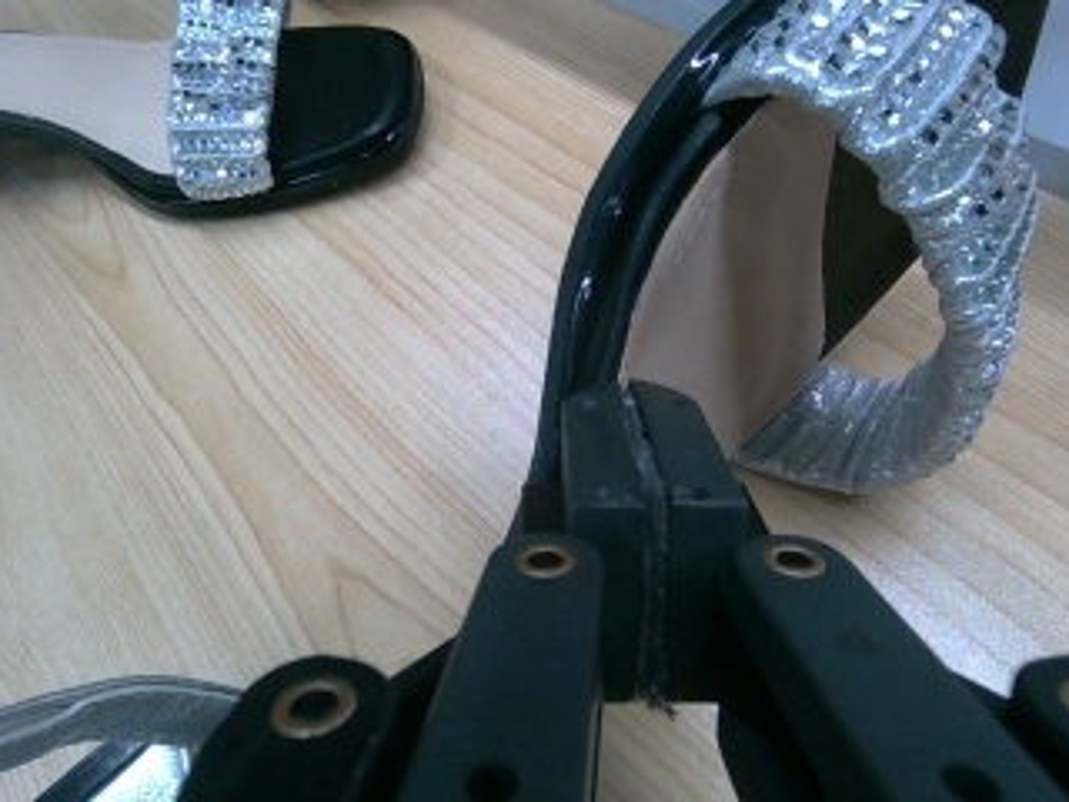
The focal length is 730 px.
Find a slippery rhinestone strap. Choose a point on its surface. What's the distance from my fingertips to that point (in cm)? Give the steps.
Where the fingertips would meet: at (620, 441), depth ≈ 11.2 cm
Slippery rhinestone strap: at (218, 135), depth ≈ 22.0 cm
Ahead = object depth − fingertip depth = 22.0 − 11.2 = 10.8 cm
Right of the fingertips ≈ -11.3 cm
Down from the fingertips ≈ -8.7 cm
Total distance = √(ahead² + right² + down²) = √(10.8² + (-11.3)² + (-8.7)²) = 17.9 cm
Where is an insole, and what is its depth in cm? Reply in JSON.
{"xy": [88, 85], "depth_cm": 25.7}
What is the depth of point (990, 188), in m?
0.10
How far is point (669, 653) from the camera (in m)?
0.08
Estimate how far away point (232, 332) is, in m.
0.22
